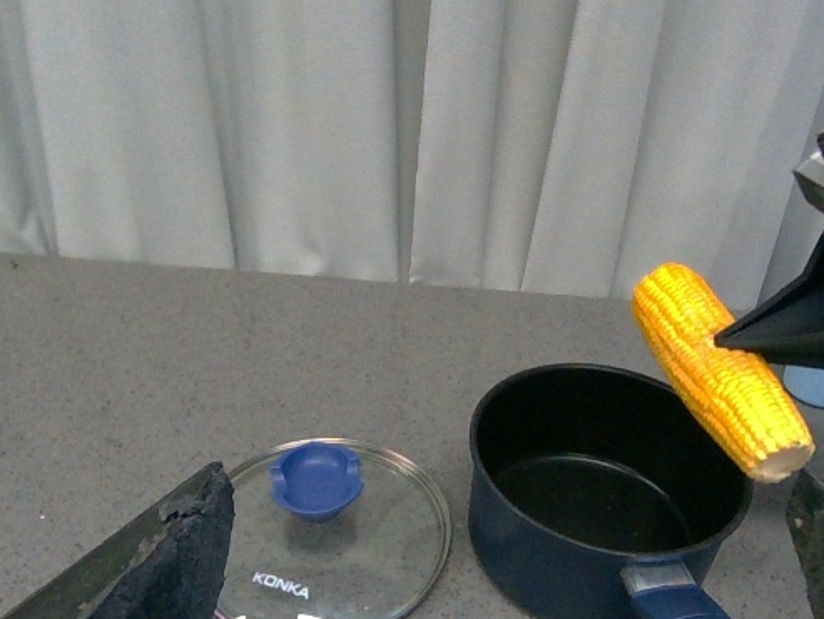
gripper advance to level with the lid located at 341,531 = 25 cm
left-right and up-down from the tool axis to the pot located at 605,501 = right by 11 cm and down by 25 cm
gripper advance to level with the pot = 28 cm
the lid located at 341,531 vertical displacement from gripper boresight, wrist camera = down by 25 cm
